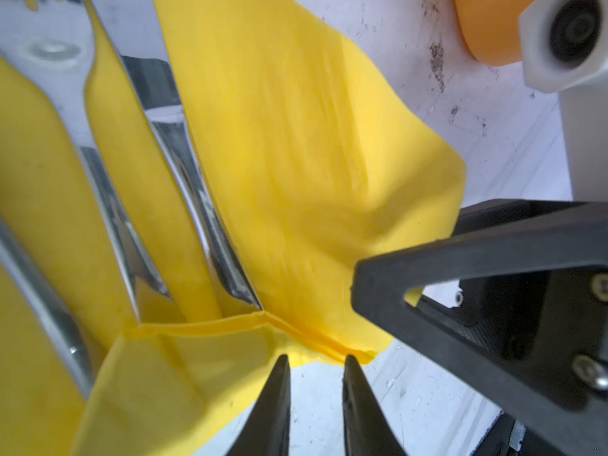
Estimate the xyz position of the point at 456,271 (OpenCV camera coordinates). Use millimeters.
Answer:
(41, 11, 67)

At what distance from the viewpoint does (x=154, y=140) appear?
87 mm

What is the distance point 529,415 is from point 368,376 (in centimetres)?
10.0

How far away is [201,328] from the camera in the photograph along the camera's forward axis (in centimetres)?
9.5

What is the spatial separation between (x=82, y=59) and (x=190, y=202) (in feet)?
0.152

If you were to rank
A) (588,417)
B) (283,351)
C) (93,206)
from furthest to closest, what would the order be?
(283,351) > (93,206) > (588,417)

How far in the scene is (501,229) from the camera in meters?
0.068

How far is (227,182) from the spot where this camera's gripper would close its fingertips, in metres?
0.074

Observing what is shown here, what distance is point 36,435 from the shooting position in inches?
3.21

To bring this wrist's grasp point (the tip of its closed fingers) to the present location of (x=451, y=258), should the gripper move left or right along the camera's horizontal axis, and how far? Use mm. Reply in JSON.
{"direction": "right", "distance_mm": 35}

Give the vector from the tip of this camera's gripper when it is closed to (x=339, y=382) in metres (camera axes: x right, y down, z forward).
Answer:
(0.015, 0.031, 0.050)

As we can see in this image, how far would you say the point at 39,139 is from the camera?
0.075 meters

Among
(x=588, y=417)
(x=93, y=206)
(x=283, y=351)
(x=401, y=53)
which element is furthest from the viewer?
(x=401, y=53)

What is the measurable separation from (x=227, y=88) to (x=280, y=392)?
96 millimetres

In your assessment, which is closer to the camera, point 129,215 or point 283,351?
point 129,215

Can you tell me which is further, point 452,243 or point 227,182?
point 227,182

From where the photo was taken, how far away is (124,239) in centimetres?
8.6

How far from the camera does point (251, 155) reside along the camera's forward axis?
0.328 ft

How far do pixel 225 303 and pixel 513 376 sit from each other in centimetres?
9.5

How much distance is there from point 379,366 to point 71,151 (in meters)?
0.174

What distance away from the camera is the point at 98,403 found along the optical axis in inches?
3.17

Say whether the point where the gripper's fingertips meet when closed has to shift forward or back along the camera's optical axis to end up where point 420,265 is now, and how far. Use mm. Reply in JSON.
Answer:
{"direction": "back", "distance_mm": 24}

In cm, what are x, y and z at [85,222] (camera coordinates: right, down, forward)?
(-6.5, -0.2, 8.1)

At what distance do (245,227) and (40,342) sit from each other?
0.218ft

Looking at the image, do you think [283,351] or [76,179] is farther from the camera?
[283,351]

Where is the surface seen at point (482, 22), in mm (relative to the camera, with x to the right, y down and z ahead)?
(109, -117, 148)

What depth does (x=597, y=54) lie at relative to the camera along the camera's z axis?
0.234ft
